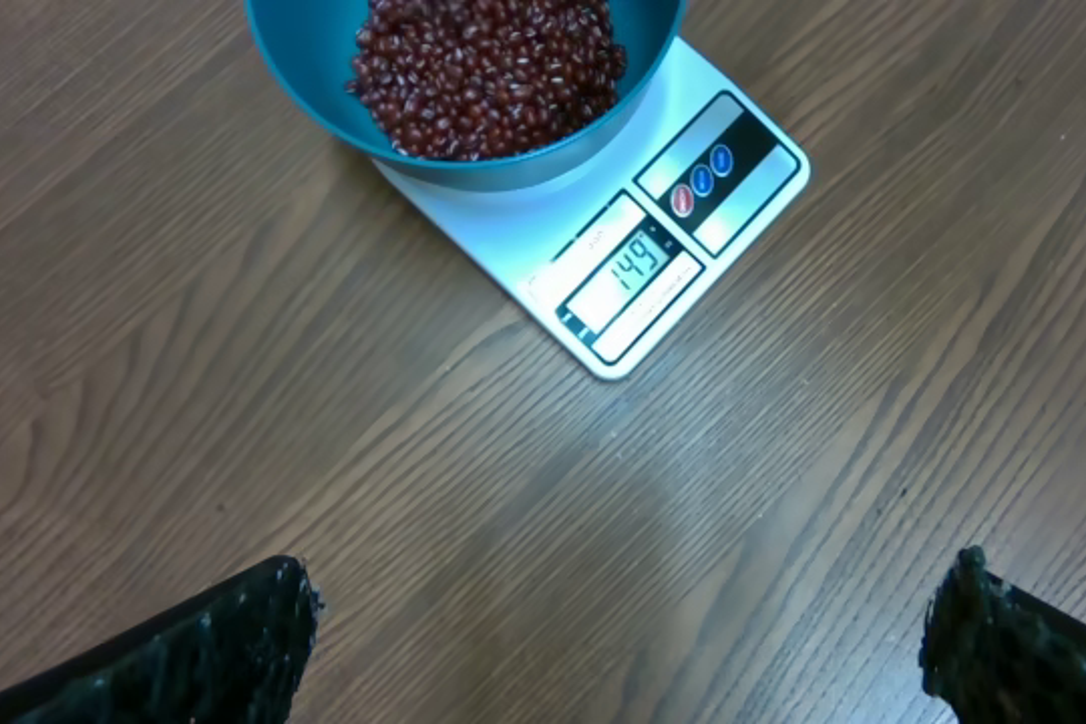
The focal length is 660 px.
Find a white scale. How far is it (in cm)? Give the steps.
Pixel: (610, 242)
Endpoints: (495, 280), (704, 58)
Size in the image = sqrt((704 - 495)^2 + (280 - 58)^2) = 305 px
True size: about 15.3 cm
Distance from the camera = focal length * true size / size in the image = 660 * 15.3 / 305 = 33.1 cm
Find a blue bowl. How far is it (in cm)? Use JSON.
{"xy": [304, 73], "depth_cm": 25.6}
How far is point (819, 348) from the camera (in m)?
0.328
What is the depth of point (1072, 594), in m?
0.313
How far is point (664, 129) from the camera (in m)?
0.319
